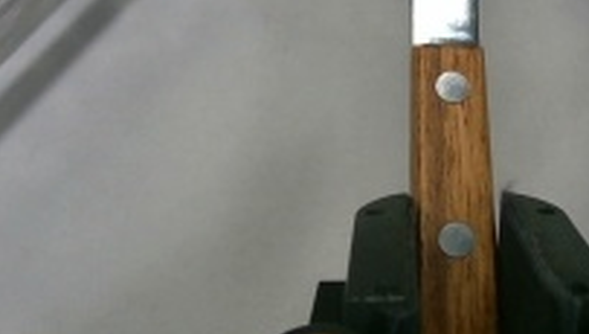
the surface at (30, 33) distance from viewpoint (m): 0.175
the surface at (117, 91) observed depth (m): 0.170
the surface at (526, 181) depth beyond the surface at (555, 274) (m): 0.092
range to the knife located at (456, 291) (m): 0.082
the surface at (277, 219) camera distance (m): 0.158
